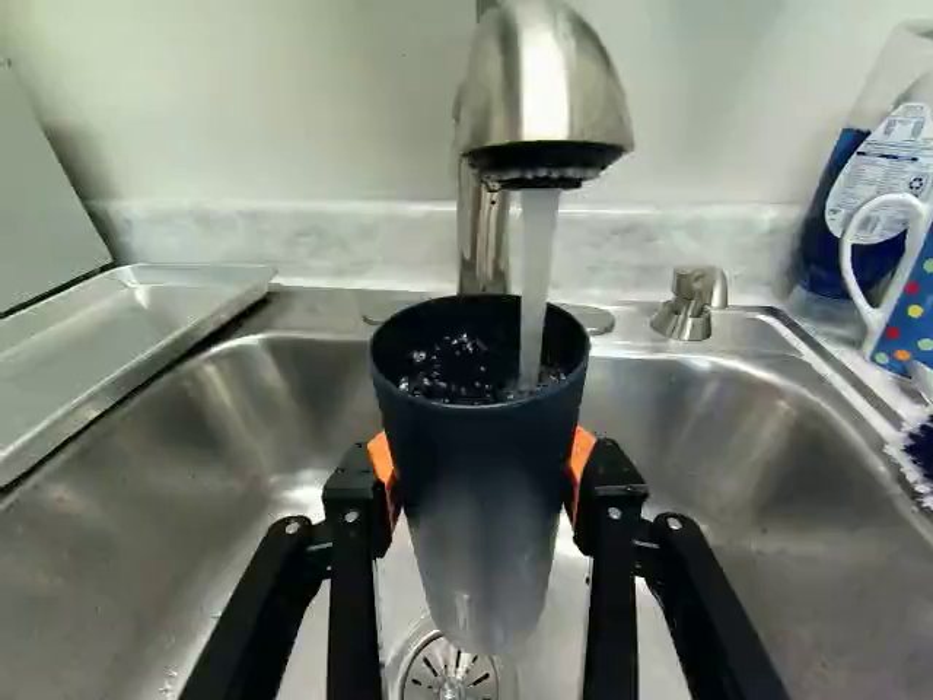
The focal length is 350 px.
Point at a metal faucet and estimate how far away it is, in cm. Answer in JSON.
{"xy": [701, 288], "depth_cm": 30.9}
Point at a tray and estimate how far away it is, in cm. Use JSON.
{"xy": [76, 350], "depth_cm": 33.3}
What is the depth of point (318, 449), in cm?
41.4
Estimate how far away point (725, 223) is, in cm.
35.8
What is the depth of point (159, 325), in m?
0.37
